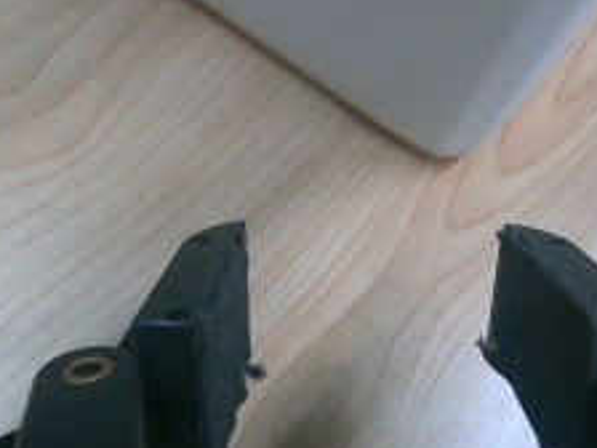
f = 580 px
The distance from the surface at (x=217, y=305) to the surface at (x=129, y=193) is 8.2 centimetres.
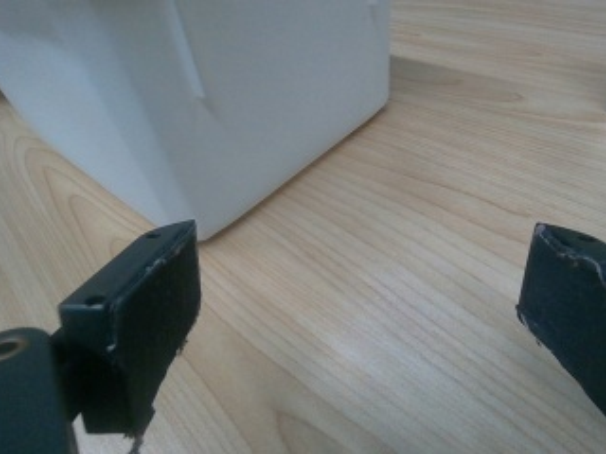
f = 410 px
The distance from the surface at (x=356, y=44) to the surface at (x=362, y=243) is 10.2 centimetres.
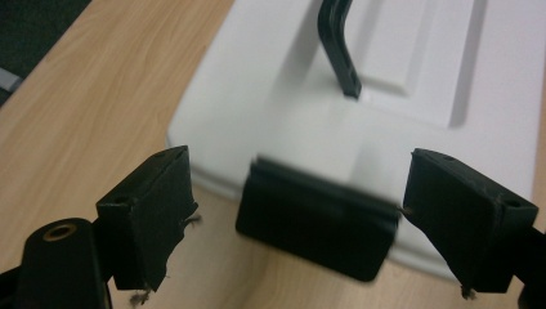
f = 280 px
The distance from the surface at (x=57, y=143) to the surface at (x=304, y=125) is 31.0 centimetres.
